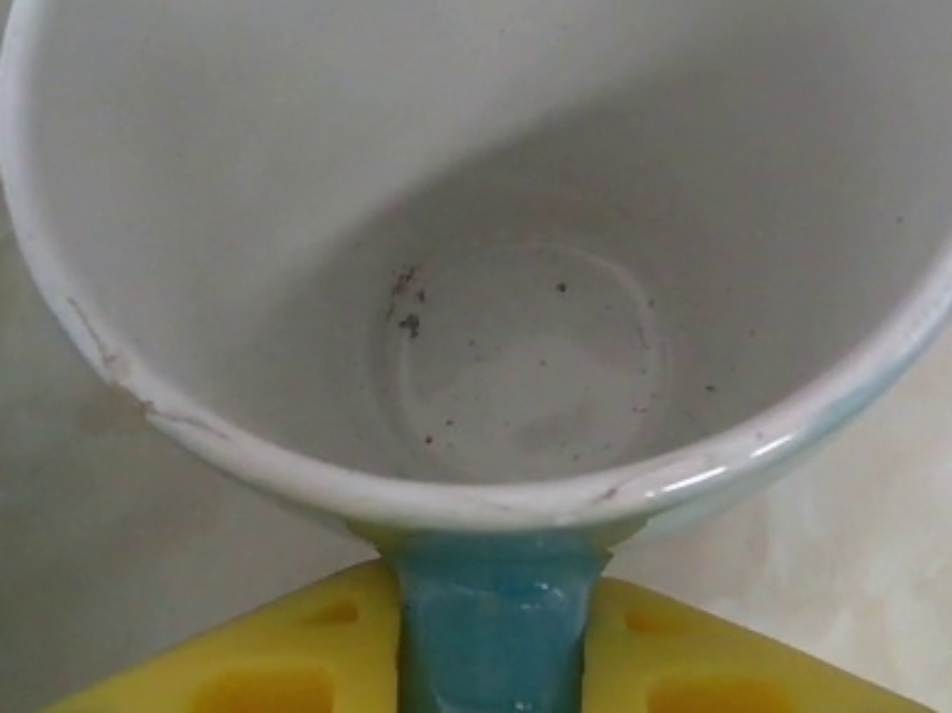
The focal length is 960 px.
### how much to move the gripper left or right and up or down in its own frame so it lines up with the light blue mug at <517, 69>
0.003 m to the right, 0.040 m up.

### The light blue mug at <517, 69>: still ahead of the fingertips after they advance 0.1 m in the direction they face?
No.

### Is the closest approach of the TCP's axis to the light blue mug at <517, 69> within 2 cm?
No.

